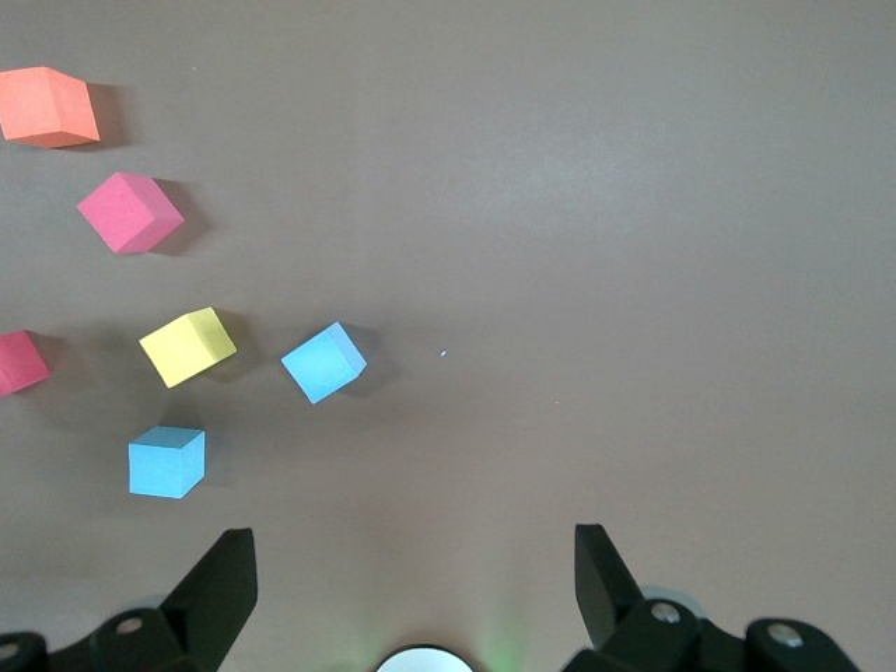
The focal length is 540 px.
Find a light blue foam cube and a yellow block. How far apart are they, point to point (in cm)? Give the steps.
Light blue foam cube: pixel (325, 363), depth ≈ 57.6 cm
Yellow block: pixel (191, 343), depth ≈ 57.4 cm
Offset across the image ≈ 14.5 cm
Depth offset = 57.6 - 57.4 = 0.2 cm
Distance = sqrt(offset across the image^2 + depth offset^2) = sqrt(14.5^2 + 0.2^2) = 14.5 cm
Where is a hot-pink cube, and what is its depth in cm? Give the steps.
Position in the image: (129, 209)
Edges: (101, 237), (160, 188)
Span in the image = sqrt((160 - 101)^2 + (237 - 188)^2) = 77 px
Actual span ≈ 8.2 cm
Distance from the camera = focal length * actual span / span in the image = 540 * 8.2 / 77 = 57.5 cm
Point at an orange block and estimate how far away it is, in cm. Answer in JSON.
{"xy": [45, 104], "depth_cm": 53.5}
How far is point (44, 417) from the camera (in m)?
0.660
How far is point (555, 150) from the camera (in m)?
0.586
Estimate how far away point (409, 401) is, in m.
0.644
